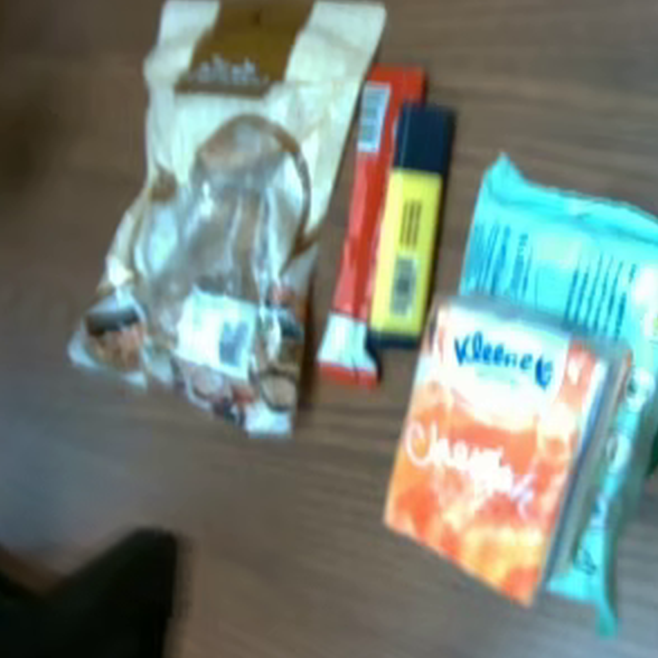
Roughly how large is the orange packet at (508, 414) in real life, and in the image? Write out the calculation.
Physical span ~ 7.6 cm
Edges: (465, 571), (537, 315)
Span in the image = sqrt((537 - 465)**2 + (571 - 315)**2) = 266 px
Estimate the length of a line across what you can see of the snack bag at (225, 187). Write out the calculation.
Physical span ~ 21.9 cm
Edges: (179, 393), (268, 0)
Span in the image = sqrt((268 - 179)**2 + (393 - 0)**2) = 403 px
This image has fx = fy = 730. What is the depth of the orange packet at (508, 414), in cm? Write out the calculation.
Distance = focal length * physical span / span in the image = 730 * 7.6 / 266 = 20.9 cm
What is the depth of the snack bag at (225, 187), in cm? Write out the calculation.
Distance = focal length * physical span / span in the image = 730 * 21.9 / 403 = 39.7 cm
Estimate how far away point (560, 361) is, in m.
0.19
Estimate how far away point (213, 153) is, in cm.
38.5
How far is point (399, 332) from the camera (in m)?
0.34
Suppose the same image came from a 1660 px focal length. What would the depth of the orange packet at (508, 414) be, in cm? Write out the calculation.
Distance = focal length * physical span / span in the image = 1660 * 7.6 / 266 = 47.4 cm
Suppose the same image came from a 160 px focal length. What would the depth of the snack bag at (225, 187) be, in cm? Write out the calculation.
Distance = focal length * physical span / span in the image = 160 * 21.9 / 403 = 8.7 cm
